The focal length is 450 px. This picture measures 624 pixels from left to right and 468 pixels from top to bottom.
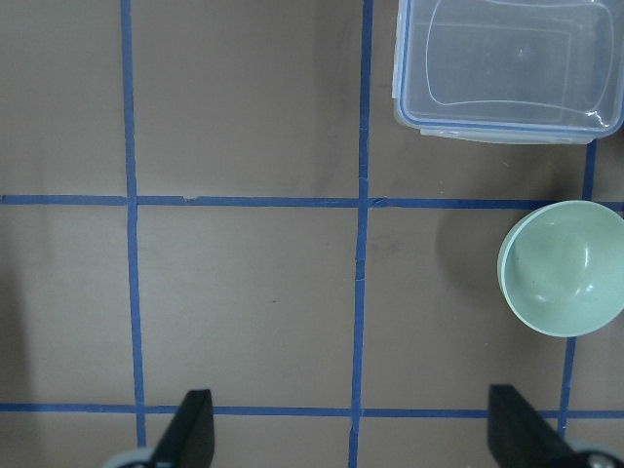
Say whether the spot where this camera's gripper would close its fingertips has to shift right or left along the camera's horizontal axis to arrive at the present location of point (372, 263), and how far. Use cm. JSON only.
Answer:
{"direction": "right", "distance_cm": 5.2}

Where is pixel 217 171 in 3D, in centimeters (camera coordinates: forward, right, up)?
(47.5, -10.1, 6.6)

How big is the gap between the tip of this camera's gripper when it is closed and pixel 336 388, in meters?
0.370

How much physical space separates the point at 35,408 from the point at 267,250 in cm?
32.6

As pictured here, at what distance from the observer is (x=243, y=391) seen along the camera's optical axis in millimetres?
512

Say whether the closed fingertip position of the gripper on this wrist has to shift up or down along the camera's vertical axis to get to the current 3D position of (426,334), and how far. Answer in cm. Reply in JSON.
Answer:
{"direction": "down", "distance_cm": 5.4}

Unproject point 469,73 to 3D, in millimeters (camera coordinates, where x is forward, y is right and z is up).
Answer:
(438, 150, 155)

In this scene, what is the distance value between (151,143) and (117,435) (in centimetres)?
33.5

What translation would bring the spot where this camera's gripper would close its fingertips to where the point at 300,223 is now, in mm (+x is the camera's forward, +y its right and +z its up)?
(324, -26, 69)

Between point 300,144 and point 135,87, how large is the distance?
0.178 metres

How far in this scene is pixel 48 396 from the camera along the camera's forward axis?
0.514 metres

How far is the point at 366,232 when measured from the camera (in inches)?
19.10

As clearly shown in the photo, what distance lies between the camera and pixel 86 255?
1.602ft

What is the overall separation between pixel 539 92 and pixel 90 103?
45.1 cm

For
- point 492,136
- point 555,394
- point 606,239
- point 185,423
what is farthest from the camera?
point 555,394

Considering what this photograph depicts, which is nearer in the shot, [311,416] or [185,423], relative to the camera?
[185,423]

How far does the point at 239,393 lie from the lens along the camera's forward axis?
1.682 ft

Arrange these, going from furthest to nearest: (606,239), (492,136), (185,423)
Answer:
(606,239)
(492,136)
(185,423)

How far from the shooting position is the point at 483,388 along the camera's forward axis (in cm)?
51.1

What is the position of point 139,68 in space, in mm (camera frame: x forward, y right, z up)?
(460, -177, 168)

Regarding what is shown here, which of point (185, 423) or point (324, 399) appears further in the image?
point (324, 399)

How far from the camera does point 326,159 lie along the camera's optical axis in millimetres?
474

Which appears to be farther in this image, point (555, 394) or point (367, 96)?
point (555, 394)

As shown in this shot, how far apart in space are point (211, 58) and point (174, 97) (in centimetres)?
5.4

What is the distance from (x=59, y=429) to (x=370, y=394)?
0.359m

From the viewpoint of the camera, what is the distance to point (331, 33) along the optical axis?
455 mm

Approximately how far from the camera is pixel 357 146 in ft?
1.548
